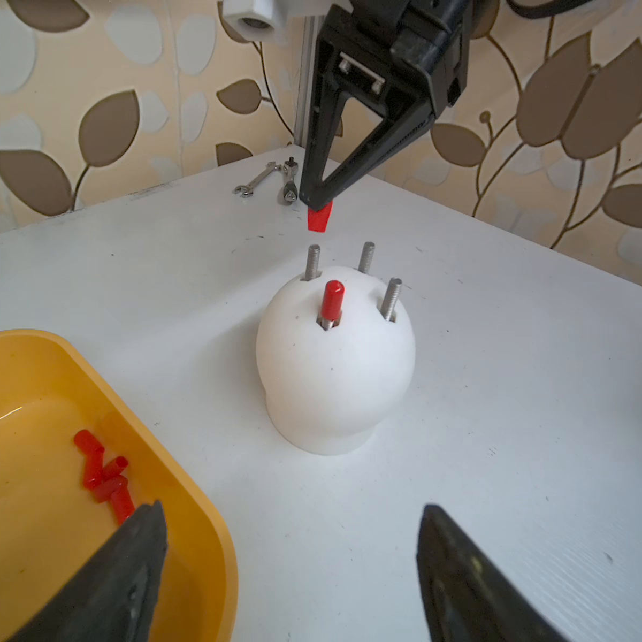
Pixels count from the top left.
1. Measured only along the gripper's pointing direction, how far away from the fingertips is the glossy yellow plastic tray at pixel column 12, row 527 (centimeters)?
about 8 centimeters
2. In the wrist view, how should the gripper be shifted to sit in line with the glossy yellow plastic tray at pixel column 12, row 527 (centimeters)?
left: 17 centimeters and down: 12 centimeters
